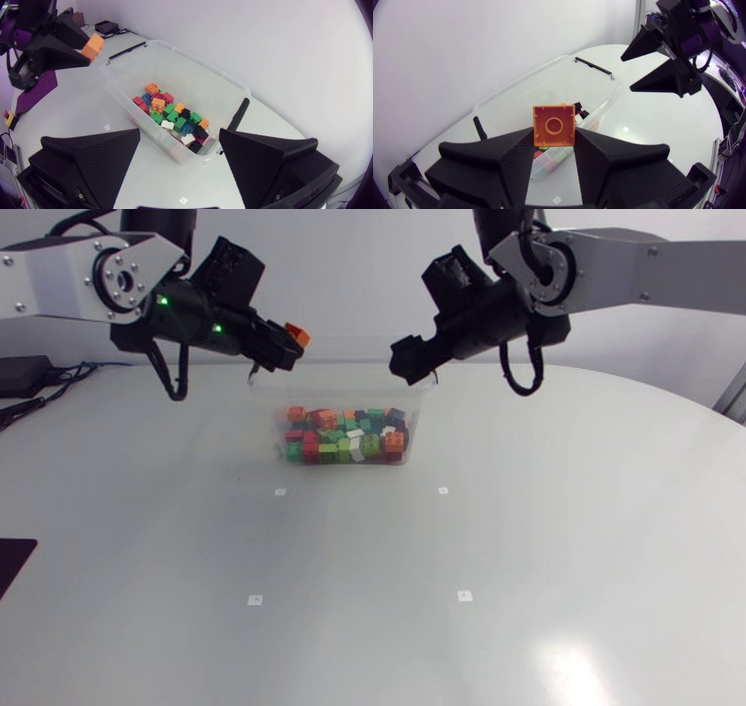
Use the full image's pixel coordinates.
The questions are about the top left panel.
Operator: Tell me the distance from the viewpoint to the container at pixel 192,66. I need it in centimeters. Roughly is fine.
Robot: Approx. 30 centimeters.
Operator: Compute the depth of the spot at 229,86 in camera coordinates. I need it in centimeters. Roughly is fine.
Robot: Approx. 27 centimeters.
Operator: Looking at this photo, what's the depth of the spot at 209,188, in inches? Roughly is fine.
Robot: Approx. 10 inches.
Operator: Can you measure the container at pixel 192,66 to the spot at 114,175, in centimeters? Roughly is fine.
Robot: Approx. 28 centimeters.
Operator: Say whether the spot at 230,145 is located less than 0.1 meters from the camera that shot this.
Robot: Yep.
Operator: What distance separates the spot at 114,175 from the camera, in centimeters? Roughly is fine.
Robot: Approx. 6 centimeters.
